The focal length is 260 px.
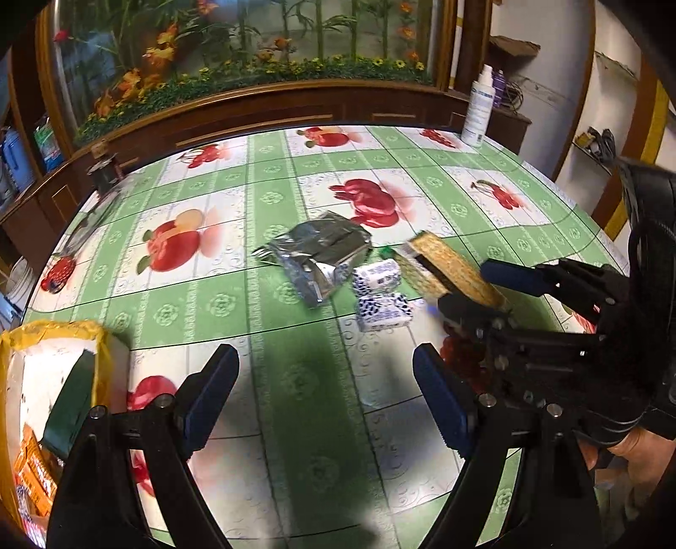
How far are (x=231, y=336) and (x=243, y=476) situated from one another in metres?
0.094

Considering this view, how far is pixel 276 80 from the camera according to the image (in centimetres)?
81.6

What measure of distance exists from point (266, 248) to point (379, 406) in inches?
5.21

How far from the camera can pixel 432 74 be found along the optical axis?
89.6 centimetres

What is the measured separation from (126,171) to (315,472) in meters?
0.507

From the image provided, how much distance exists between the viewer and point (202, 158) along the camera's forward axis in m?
0.343

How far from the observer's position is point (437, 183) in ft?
0.960

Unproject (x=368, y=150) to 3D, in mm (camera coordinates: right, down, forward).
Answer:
(63, -182, 342)

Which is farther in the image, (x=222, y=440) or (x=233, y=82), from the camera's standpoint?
(x=233, y=82)

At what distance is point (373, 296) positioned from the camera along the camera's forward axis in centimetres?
16.8

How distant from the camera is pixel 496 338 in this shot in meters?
0.103

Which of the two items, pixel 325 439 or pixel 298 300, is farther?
pixel 298 300

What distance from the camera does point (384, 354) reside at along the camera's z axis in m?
0.159

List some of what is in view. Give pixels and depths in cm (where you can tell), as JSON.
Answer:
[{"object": "silver foil pouch", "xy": [321, 254], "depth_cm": 17.6}, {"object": "yellow-lined box", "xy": [55, 334]}]

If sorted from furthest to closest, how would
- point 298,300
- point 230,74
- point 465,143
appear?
1. point 230,74
2. point 465,143
3. point 298,300

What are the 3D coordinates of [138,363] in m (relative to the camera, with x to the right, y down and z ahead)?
(-0.138, 0.064, 0.148)

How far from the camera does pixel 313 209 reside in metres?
0.253

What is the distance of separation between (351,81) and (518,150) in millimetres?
1078
